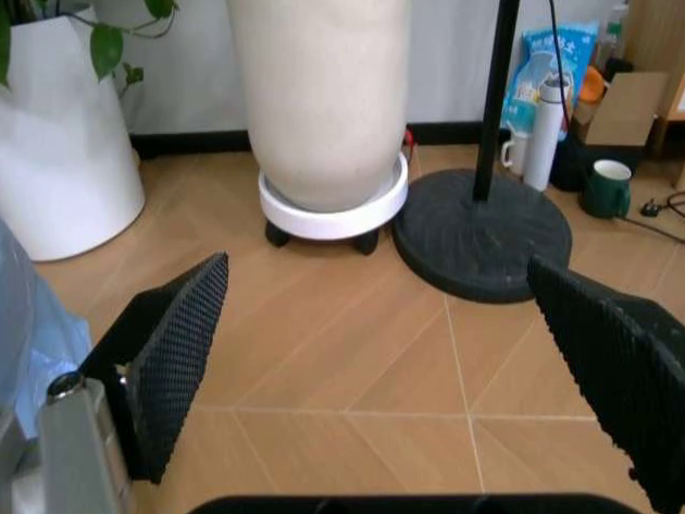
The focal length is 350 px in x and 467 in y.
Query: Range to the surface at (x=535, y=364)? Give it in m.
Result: 0.644 m
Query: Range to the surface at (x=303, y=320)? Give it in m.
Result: 0.745 m
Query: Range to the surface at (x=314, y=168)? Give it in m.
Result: 0.740 m
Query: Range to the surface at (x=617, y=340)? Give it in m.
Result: 0.086 m
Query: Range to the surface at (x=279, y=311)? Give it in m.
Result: 0.765 m
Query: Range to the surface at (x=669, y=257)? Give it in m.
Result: 0.808 m
